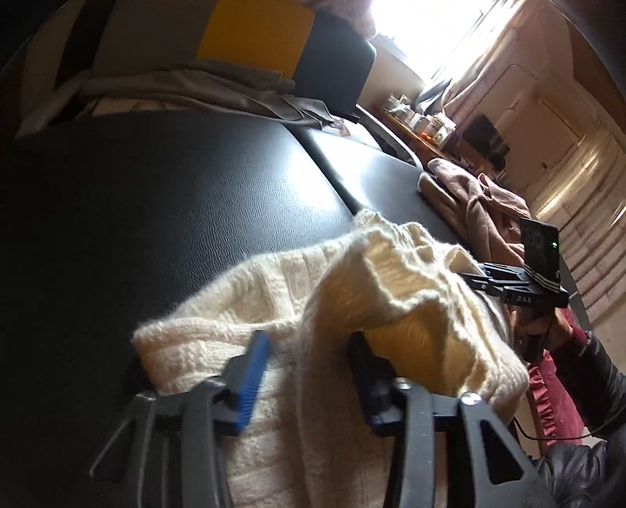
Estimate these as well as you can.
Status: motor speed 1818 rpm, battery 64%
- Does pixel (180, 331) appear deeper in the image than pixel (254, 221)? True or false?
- false
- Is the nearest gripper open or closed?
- It's open
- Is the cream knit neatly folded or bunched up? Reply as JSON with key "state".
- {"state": "bunched up"}
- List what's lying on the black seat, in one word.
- Clothes
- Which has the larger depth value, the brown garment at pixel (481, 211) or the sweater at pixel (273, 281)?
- The brown garment is the more distant one.
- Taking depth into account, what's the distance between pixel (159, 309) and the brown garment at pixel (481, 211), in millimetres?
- Close to 566 millimeters.
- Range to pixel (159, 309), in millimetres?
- About 136 millimeters from the camera.
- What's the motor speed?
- 1818 rpm
